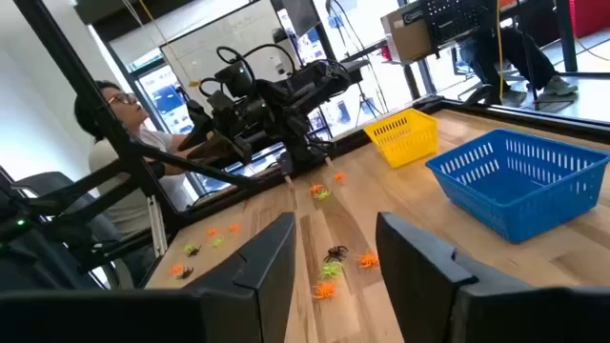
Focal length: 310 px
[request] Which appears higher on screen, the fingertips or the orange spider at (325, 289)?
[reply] The fingertips
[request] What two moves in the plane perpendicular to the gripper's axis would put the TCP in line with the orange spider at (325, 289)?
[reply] 5 mm to the right and 201 mm down
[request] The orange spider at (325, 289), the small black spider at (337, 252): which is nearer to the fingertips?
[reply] The orange spider
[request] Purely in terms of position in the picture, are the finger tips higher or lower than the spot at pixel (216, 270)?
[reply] Higher
